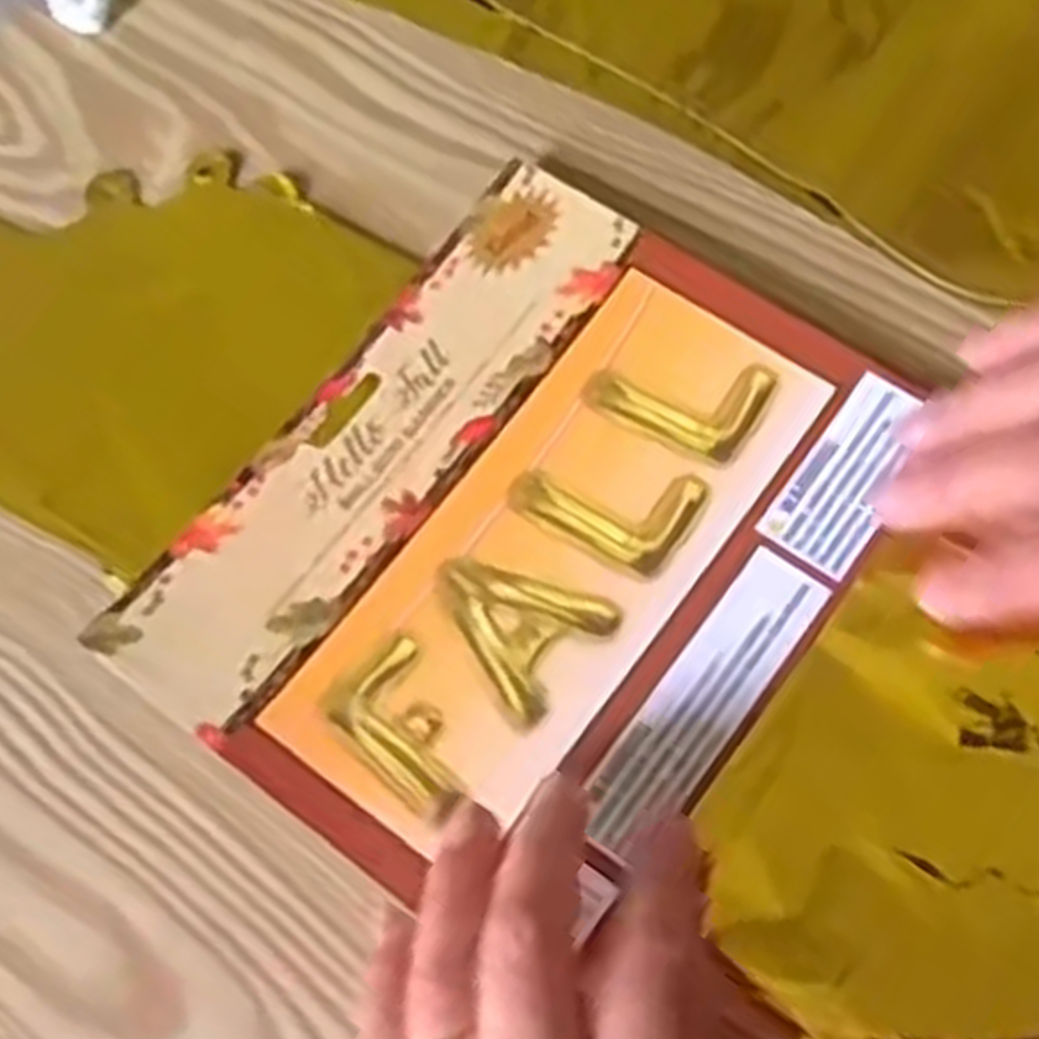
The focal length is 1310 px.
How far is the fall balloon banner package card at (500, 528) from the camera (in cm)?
36.5
